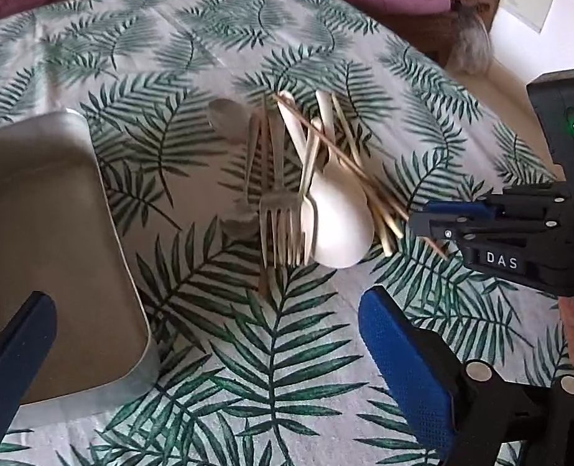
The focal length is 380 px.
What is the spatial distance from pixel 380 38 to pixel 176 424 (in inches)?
20.99

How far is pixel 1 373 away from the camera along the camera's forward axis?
69mm

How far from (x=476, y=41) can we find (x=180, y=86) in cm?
162.7

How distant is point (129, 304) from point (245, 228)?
9.6 cm

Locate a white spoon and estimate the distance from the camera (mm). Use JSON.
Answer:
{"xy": [339, 210], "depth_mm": 260}

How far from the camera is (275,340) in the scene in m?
0.229

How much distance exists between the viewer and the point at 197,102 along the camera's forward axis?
34.6 cm

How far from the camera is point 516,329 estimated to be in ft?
0.846

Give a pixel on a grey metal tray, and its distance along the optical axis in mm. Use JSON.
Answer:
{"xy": [22, 235], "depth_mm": 230}

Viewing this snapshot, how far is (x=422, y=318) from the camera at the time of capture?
254 millimetres

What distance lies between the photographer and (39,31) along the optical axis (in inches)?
15.74

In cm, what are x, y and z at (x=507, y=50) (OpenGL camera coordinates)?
(110.1, 79.7, -145.0)

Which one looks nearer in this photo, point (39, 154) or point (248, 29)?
point (39, 154)

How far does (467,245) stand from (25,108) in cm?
40.2

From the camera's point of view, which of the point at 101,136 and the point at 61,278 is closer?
the point at 61,278

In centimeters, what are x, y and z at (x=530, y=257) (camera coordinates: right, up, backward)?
(12.4, -1.6, -16.5)

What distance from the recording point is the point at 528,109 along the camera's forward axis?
57.97 inches

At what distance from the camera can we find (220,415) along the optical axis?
19.6 cm

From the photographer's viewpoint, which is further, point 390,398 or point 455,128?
point 455,128
